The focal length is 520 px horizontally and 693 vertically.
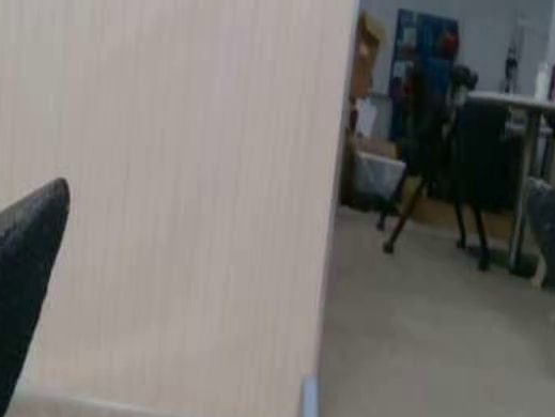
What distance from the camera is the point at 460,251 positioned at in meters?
3.02

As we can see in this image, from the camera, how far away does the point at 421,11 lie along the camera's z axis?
17.603ft

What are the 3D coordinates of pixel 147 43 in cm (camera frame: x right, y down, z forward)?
(-23.9, -22.7, 92.7)

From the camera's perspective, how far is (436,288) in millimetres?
2238

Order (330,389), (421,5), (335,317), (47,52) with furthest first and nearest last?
(421,5) → (335,317) → (330,389) → (47,52)

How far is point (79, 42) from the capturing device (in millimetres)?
921

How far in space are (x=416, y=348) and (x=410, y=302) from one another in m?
0.42

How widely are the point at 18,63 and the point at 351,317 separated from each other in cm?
119.2

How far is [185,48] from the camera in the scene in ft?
3.06

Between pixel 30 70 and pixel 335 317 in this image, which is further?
pixel 335 317

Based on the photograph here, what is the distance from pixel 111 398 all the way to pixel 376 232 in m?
2.27

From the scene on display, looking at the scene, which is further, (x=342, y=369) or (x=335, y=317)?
(x=335, y=317)

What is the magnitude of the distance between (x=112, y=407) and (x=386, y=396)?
0.64 meters

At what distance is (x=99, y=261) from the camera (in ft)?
3.26

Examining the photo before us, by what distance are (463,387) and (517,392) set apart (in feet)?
0.49

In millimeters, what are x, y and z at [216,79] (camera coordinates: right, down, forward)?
(-113, -178, 943)

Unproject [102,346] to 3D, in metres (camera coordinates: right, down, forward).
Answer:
(-0.349, 0.205, 1.023)

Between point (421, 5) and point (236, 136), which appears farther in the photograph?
point (421, 5)

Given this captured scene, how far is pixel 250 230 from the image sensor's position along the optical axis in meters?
0.99

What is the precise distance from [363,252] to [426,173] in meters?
0.55

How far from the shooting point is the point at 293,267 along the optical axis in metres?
1.01

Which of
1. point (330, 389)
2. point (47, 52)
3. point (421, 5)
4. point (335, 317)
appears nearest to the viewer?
point (47, 52)

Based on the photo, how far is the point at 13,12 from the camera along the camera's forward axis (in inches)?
35.70
